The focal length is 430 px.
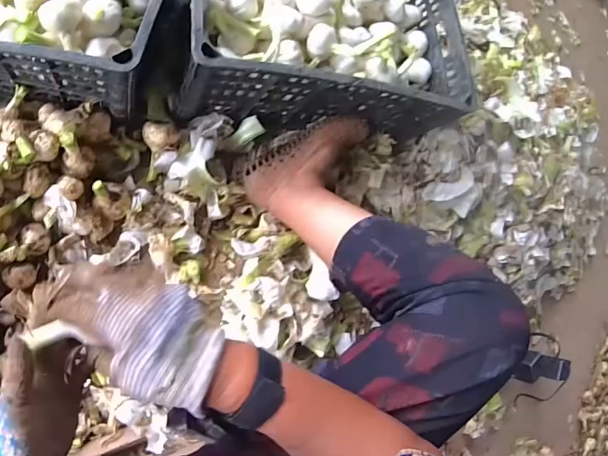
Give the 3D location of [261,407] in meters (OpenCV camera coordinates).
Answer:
(-0.026, 0.131, 0.294)

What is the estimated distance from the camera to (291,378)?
319 mm

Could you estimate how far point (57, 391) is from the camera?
0.886 ft

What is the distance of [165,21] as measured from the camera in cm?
63.2

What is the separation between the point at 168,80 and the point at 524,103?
2.180ft

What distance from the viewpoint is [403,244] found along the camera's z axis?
0.50m

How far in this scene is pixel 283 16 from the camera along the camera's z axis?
0.51m

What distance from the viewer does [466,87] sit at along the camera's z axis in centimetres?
62.1

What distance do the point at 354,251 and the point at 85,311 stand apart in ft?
1.14

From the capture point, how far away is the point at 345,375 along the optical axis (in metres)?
0.44

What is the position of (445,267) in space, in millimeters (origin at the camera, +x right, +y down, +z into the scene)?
(161, 40, 461)

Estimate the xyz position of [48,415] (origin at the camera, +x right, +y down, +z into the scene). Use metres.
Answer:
(-0.184, 0.142, 0.255)

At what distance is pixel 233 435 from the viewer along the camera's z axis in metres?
0.31

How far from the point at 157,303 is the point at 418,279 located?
0.30m

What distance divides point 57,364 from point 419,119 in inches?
25.15

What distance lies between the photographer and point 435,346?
1.369 ft
